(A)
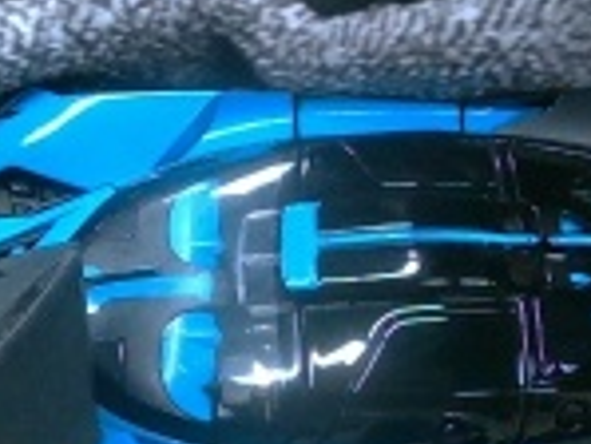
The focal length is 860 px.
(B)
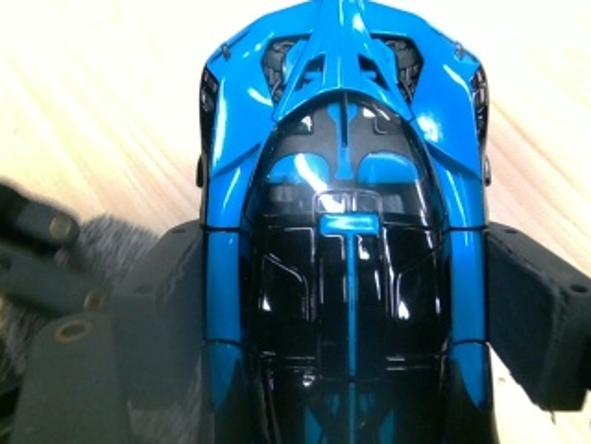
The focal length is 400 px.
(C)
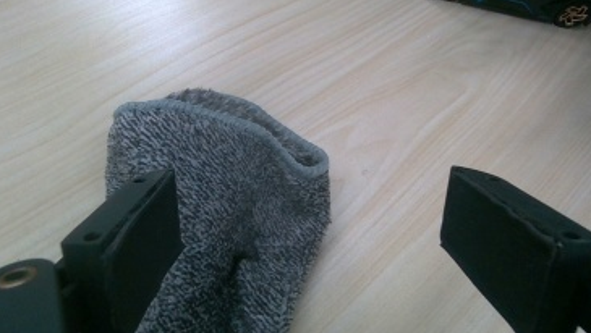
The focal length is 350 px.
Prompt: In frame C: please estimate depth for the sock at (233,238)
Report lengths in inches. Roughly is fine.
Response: 5 in

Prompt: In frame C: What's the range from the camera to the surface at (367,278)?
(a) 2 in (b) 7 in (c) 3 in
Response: b

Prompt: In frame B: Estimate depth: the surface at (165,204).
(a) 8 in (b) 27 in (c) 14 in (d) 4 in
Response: a

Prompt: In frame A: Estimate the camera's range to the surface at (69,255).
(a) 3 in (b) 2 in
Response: a

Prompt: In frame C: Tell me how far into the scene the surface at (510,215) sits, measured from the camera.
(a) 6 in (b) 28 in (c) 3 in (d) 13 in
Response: c

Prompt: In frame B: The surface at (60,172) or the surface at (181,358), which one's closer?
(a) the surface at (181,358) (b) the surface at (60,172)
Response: a

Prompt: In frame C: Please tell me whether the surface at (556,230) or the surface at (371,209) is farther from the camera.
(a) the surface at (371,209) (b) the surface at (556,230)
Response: a

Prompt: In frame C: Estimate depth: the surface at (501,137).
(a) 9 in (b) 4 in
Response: a

